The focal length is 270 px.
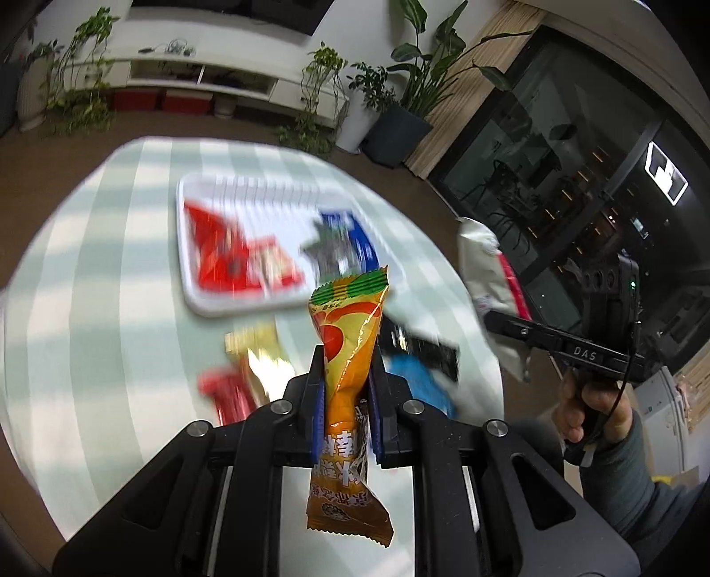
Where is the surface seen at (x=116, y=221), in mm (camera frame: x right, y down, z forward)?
(-291, -84, 249)

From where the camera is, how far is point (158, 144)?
1.221 ft

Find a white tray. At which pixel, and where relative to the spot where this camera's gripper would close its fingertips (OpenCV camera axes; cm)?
(213, 302), offset (-12.6, -2.1, 10.7)

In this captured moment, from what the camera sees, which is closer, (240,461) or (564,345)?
(240,461)

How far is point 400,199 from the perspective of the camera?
2.089 m

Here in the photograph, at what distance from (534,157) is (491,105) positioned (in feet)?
2.418

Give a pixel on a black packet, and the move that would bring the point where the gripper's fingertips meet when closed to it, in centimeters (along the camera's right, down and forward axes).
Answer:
(422, 351), offset (9.5, 4.6, 20.4)

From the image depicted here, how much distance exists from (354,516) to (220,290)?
0.236m

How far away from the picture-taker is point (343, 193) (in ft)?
1.595

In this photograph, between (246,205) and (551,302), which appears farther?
(551,302)

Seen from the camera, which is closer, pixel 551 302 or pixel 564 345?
pixel 564 345

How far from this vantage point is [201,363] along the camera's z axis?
0.222 metres

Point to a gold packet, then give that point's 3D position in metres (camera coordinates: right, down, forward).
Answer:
(258, 360), at (-0.083, 0.067, 0.239)

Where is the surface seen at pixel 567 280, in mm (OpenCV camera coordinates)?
(2177, -72, 2081)

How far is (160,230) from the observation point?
0.916 feet

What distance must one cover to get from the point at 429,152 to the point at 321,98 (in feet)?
4.294

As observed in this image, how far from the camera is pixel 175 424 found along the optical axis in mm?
178

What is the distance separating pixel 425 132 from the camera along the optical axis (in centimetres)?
218.2

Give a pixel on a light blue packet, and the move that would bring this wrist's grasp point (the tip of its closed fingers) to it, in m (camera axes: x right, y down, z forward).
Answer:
(422, 386), offset (0.085, 0.078, 0.161)

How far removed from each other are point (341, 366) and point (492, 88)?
304.1 centimetres

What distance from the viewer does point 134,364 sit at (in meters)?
0.187

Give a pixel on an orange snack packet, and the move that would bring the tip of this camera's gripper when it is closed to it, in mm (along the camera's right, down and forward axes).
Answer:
(349, 355), offset (1, -9, -30)

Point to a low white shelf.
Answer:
(200, 67)
